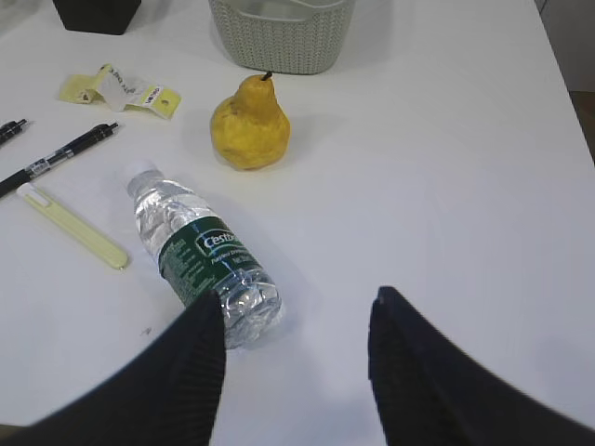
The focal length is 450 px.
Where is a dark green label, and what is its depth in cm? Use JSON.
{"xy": [199, 255], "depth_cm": 32.0}
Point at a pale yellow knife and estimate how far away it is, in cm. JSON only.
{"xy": [98, 243], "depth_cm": 38.2}
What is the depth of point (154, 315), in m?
0.355
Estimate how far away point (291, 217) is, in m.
0.406
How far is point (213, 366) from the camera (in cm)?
10.3
